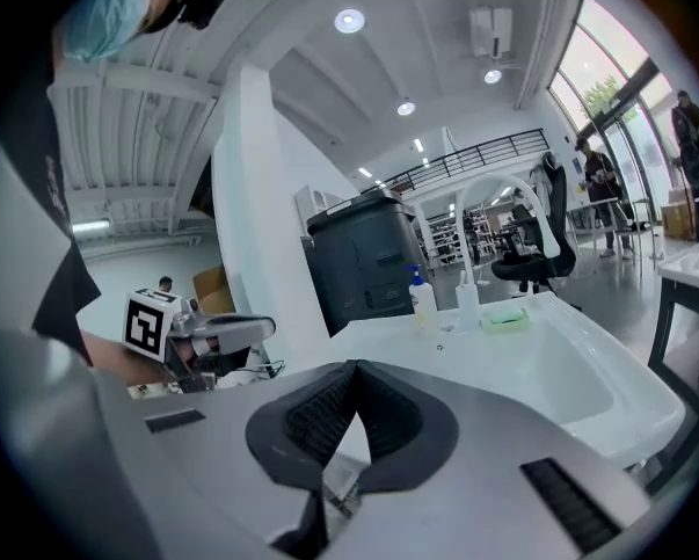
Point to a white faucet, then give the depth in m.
(x=468, y=300), 0.395 meters
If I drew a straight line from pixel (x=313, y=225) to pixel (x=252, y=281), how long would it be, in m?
0.400
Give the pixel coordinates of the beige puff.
No beige puff in this image.
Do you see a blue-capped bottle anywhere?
Yes.
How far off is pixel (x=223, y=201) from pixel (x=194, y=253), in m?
2.826
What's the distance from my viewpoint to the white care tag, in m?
Not in the image.
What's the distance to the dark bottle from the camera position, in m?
Not found.
